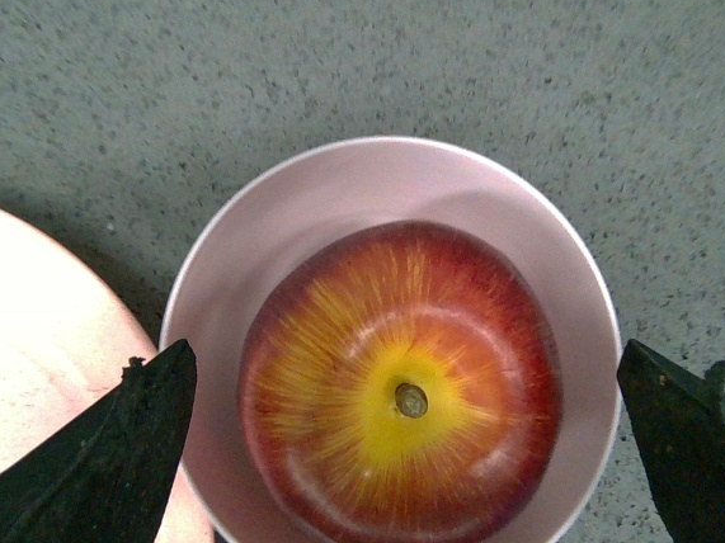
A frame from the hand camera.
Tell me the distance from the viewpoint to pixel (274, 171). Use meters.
The camera is 0.135 meters from pixel (274, 171).

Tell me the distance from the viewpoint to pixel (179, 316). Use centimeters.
It's roughly 12.7 centimeters from the lens.

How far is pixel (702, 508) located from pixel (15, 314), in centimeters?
Roughly 17.8 centimeters in a straight line.

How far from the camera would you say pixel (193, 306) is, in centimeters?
About 13.2 centimeters.

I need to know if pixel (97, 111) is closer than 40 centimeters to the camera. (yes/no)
yes

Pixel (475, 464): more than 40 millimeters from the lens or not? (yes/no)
yes

